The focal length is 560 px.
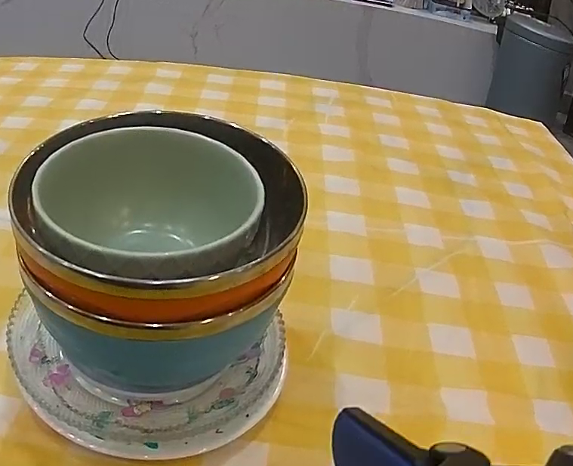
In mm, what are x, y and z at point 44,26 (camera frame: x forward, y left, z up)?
(1674, 768, 705)

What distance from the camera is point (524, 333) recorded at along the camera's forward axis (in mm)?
361

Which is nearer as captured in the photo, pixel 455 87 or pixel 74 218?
pixel 74 218

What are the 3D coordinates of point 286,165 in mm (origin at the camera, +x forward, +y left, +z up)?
(251, 0, 30)

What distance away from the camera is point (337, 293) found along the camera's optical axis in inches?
14.32

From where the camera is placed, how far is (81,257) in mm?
192

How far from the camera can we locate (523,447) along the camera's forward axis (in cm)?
28.1

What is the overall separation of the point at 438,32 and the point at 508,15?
24.6 centimetres

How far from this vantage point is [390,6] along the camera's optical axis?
67.37 inches

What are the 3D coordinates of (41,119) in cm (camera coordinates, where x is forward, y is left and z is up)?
(51.2, 23.6, 11.6)

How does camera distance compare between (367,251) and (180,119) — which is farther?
(367,251)

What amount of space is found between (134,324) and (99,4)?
172.6 centimetres

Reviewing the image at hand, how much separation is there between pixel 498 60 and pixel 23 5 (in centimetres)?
154.6

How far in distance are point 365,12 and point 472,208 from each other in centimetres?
138.1

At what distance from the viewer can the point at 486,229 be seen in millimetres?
462

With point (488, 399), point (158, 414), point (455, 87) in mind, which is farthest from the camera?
point (455, 87)

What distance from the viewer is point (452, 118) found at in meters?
0.660

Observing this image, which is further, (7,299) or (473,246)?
(473,246)

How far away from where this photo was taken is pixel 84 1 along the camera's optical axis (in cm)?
164.0

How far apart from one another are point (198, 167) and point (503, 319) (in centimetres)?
24.0

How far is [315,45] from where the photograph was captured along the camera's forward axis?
1.755 meters

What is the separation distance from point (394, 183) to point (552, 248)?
15.3 cm

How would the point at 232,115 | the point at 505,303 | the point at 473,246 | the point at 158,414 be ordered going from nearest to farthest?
the point at 158,414
the point at 505,303
the point at 473,246
the point at 232,115
